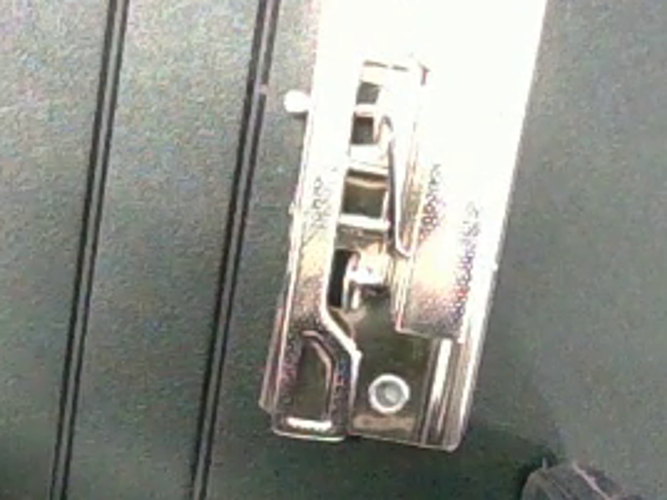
Give the depth of pixel 618,113 relative to the camera. In this image, the depth of pixel 618,113 is roughly 5.9 in.
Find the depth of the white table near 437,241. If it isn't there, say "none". none
Where in the image can you see a metal clip? If it isn't there, say "none". 399,227
